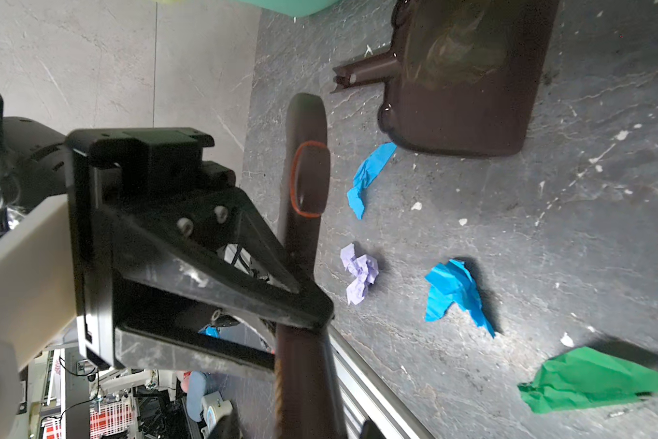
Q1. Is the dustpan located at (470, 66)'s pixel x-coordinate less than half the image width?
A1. No

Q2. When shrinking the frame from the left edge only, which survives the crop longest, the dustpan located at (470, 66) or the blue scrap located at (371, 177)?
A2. The dustpan

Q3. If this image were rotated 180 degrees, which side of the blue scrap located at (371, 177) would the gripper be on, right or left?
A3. Right

